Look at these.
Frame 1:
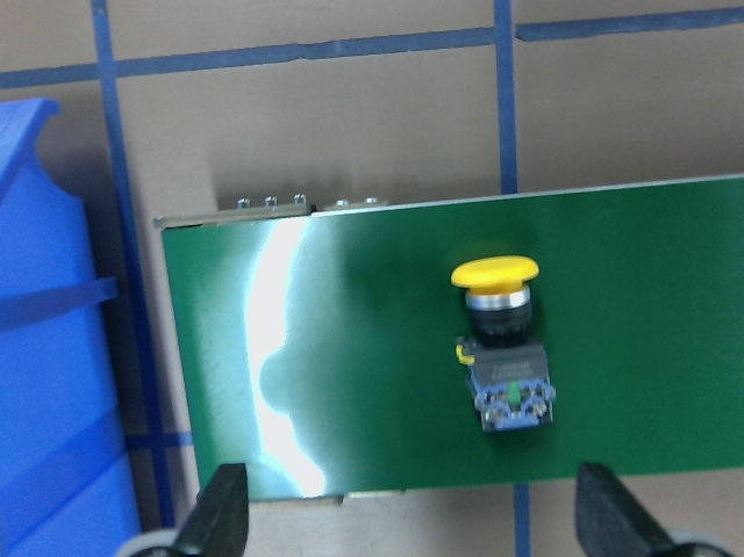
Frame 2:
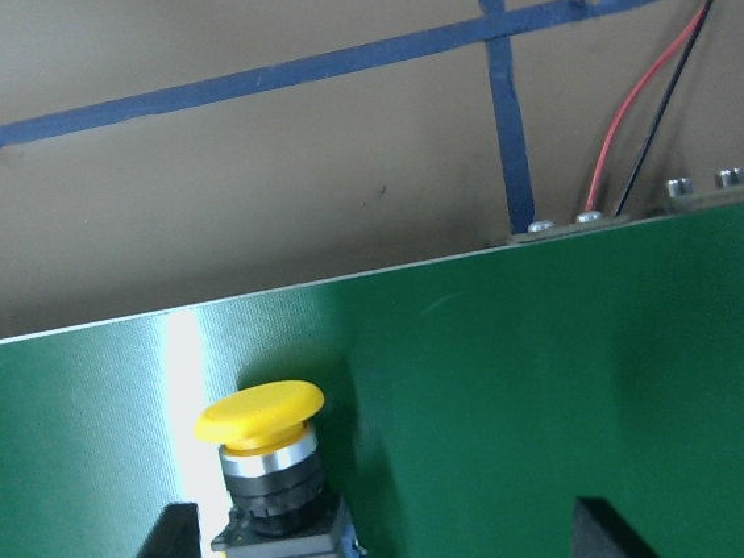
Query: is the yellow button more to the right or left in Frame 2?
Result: left
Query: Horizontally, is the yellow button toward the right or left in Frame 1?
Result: right
